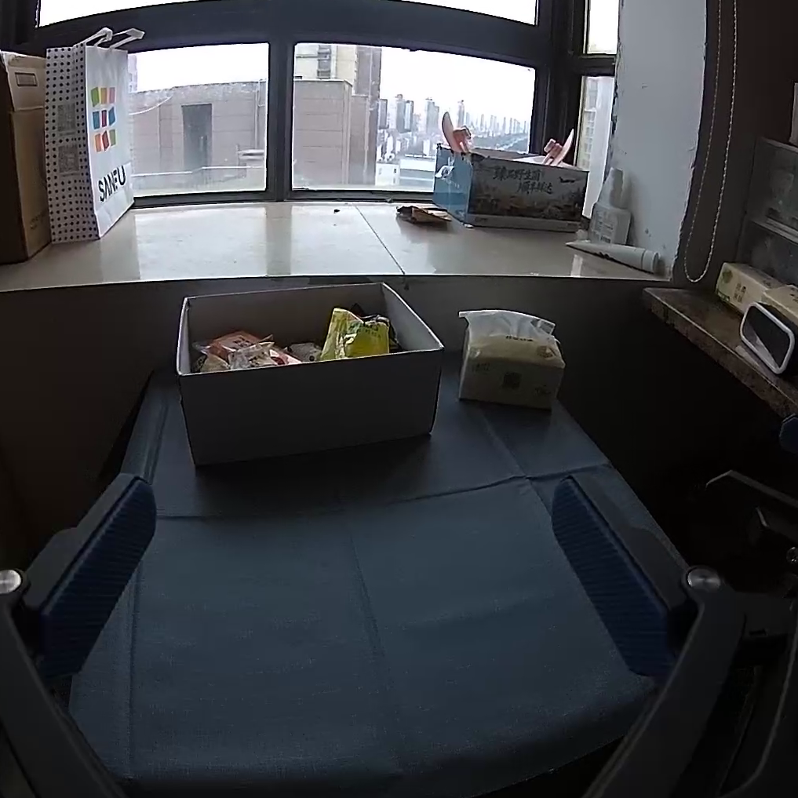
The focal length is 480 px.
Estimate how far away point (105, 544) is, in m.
0.084
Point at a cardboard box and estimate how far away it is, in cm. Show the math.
Position in the image: (319, 405)
Endpoints: (179, 383), (441, 353)
Size in the image = sqrt((441 - 179)^2 + (383 - 353)^2) = 264 px
True size ≈ 28.4 cm
Depth = focal length * true size / size in the image = 480 * 28.4 / 264 = 51.6 cm
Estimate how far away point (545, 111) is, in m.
1.145
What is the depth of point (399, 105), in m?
1.141
